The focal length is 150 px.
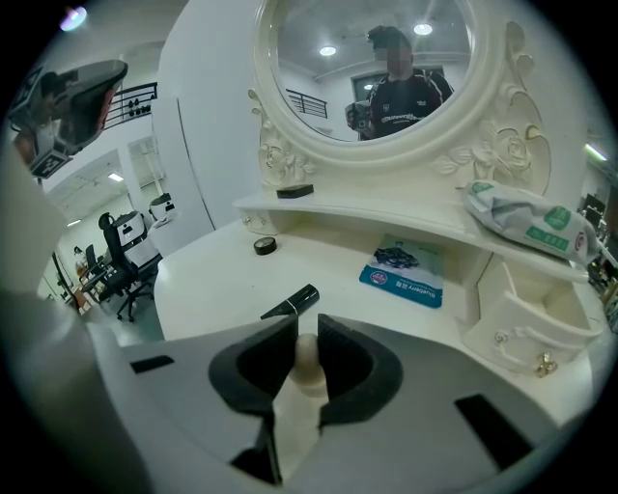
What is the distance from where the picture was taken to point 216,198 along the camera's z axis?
51.73 inches

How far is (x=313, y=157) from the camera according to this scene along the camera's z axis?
29.9 centimetres

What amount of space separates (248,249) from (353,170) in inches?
11.38

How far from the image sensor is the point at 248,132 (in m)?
1.283

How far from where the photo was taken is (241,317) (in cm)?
17.5

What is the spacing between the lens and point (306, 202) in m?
0.262

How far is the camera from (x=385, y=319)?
0.468 ft

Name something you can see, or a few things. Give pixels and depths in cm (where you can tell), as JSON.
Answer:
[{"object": "small round black pot", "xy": [265, 244], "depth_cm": 30.1}, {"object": "small side drawer", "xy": [526, 322]}, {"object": "tissue pack", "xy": [526, 223]}, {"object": "cream drawer knob", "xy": [307, 362], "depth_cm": 8.9}, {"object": "blue packet", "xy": [406, 274], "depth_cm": 18.7}, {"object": "black tube", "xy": [292, 301], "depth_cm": 16.5}]

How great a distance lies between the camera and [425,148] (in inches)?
6.39

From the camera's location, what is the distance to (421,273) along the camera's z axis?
180 mm

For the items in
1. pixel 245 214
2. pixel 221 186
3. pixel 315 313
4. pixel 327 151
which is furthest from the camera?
pixel 221 186

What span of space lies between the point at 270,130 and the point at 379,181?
0.315 meters

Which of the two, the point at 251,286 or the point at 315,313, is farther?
the point at 251,286

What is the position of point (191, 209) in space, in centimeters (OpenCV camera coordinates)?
(-111.4, -34.1, 116.1)

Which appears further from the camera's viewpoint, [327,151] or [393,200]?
[327,151]

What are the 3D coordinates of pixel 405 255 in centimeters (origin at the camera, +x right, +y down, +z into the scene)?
(16.5, 1.7, 22.1)

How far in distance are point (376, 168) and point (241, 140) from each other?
1643mm

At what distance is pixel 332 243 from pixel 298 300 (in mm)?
156
